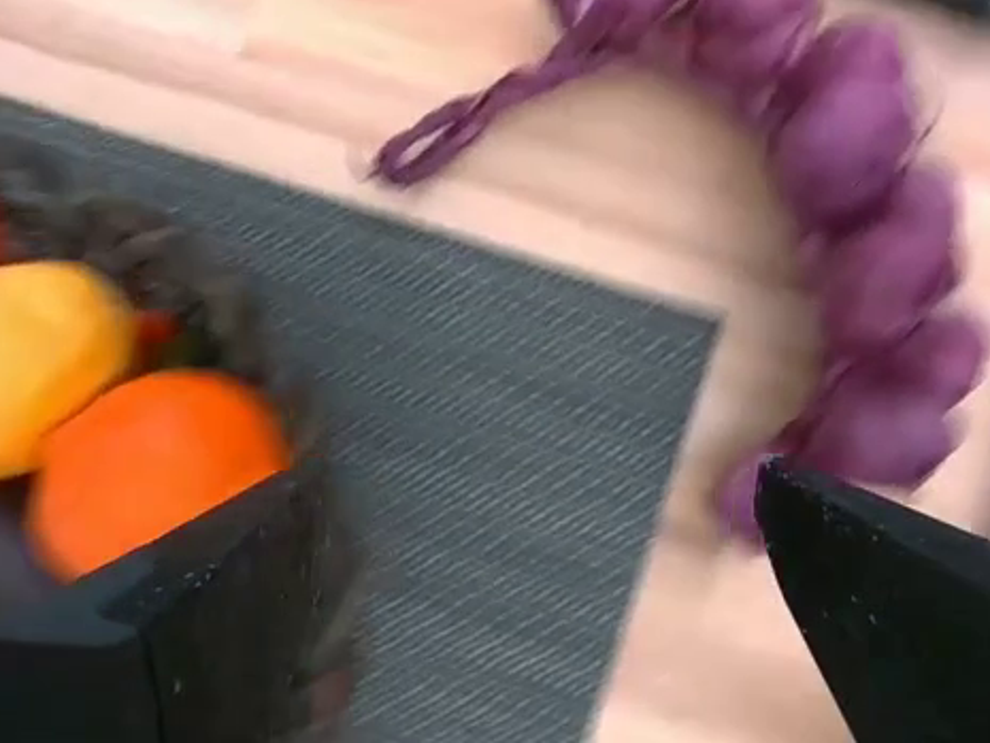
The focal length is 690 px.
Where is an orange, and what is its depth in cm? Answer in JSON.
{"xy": [156, 467], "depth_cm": 18.6}
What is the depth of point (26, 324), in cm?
19.9
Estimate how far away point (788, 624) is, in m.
0.313
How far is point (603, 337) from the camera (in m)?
0.313
